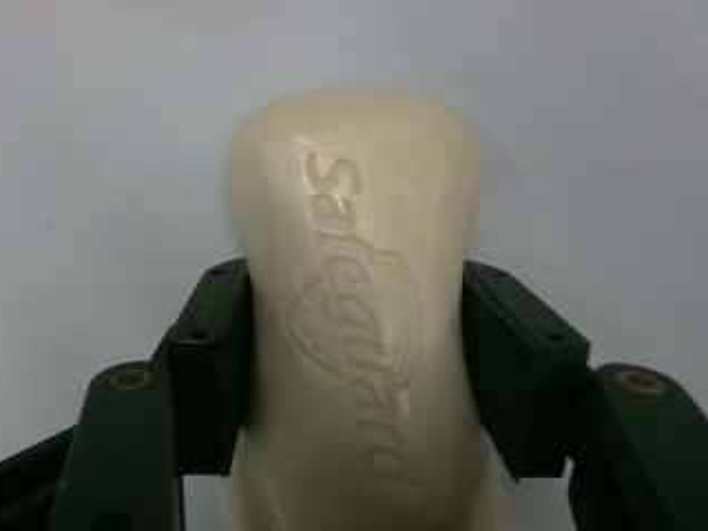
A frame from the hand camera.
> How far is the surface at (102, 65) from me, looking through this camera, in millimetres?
Looks like 116 millimetres.
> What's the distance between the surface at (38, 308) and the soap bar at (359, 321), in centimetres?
Estimated: 8.3 centimetres.
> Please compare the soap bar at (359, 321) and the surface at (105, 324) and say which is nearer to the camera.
The soap bar at (359, 321).
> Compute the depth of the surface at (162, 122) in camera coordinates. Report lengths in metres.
Somewhere near 0.115 metres.
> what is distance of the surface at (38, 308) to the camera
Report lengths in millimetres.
Depth: 106 millimetres.
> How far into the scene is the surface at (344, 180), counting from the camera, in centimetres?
Its depth is about 7.3 centimetres.
